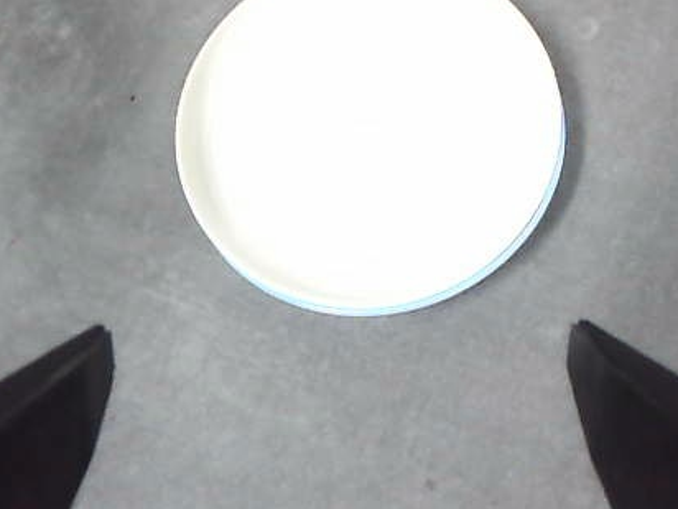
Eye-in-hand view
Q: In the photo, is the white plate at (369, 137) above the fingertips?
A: yes
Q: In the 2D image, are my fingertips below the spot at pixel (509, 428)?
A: no
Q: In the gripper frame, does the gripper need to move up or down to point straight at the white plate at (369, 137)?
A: down
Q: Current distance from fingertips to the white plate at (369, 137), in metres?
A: about 0.30 m
